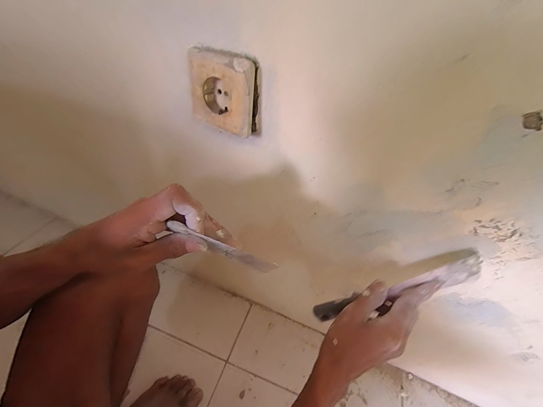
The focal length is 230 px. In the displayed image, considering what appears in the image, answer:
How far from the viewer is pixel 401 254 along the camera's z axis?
32.7cm

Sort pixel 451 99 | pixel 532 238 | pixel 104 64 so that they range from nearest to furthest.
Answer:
pixel 451 99
pixel 532 238
pixel 104 64

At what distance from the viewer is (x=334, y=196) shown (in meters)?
0.303

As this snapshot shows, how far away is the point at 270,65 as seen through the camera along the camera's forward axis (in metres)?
0.235

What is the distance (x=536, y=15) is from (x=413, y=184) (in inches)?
5.64

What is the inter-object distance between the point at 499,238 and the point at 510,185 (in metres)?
0.070

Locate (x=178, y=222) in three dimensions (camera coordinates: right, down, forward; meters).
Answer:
(-0.080, 0.017, 0.202)

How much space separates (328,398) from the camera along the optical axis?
253 millimetres

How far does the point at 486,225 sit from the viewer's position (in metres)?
0.251

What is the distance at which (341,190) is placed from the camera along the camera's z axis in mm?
294

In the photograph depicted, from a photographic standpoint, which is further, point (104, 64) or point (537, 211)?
point (104, 64)

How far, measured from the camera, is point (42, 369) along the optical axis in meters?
0.284

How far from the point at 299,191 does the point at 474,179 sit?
0.185 metres

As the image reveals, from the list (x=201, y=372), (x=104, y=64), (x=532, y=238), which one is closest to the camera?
(x=532, y=238)

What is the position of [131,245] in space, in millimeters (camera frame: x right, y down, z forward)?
(-119, 35, 198)

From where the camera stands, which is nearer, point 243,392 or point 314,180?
point 314,180

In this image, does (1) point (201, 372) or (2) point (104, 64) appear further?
(1) point (201, 372)

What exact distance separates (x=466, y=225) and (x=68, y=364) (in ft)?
1.634

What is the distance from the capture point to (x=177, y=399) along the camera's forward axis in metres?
0.499

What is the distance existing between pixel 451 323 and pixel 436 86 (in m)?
0.374

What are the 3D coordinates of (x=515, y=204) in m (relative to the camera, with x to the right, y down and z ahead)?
(0.236, 0.001, 0.225)

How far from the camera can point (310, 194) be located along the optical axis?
318 mm

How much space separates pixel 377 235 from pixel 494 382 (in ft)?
1.358
